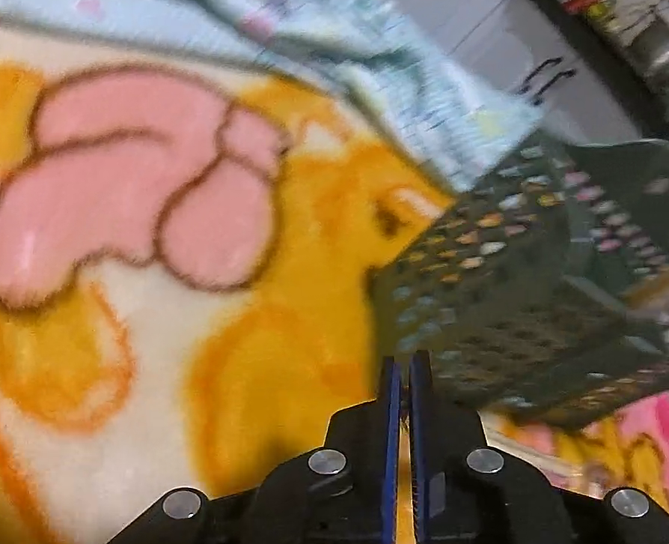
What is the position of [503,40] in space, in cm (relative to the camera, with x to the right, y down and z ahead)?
(45.0, -64.5, 109.9)

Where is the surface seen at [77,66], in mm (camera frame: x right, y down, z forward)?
(-141, -106, 201)

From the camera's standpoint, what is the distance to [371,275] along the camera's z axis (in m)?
0.247

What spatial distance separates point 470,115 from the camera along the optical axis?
41.2 cm

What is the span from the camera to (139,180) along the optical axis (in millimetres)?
193

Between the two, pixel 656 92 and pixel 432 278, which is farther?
pixel 656 92

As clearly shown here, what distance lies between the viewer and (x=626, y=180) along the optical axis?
19.1 centimetres

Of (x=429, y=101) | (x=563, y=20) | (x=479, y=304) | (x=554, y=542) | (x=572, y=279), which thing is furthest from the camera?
(x=563, y=20)

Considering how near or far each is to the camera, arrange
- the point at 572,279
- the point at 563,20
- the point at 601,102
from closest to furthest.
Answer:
1. the point at 572,279
2. the point at 601,102
3. the point at 563,20

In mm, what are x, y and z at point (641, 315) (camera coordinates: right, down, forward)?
(126, 19, 160)

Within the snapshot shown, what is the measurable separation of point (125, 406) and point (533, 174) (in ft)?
0.564

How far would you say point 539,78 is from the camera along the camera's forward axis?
0.927 metres

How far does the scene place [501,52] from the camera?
1088 mm

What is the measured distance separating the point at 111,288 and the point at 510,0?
1.373 metres

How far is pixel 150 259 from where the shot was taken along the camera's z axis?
0.177 m

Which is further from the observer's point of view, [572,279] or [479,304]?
[479,304]

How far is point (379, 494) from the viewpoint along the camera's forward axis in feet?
0.243

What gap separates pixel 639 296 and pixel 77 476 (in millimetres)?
220

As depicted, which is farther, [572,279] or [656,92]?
[656,92]

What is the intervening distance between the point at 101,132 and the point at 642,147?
10.05 inches

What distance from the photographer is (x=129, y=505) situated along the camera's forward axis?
0.124 meters

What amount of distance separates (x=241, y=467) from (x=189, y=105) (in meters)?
0.187

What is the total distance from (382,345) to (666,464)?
0.362 metres
